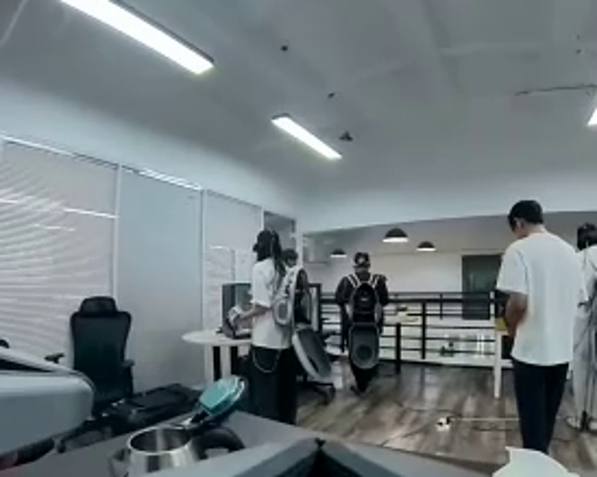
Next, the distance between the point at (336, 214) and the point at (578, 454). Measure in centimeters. The distance is about 459.4cm.
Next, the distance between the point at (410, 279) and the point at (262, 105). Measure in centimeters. The distance is about 376.8cm.
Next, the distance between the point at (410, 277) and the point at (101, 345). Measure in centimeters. The distance is about 487.6cm.
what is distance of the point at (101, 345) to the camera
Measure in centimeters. 246.2cm, roughly.
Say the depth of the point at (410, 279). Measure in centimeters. I'd say 564.9cm.
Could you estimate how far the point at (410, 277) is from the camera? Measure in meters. The camera is 5.656m from the point at (410, 277).
